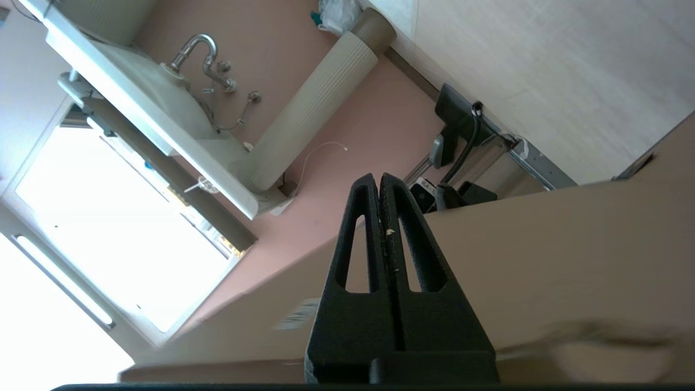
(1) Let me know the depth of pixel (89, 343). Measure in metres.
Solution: 2.099
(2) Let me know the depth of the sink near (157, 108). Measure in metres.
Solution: 1.250
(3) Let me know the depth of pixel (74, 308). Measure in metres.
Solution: 2.120
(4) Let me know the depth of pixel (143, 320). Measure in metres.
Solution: 2.145
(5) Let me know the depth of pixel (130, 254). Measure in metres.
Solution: 2.089
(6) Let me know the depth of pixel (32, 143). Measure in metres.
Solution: 2.055
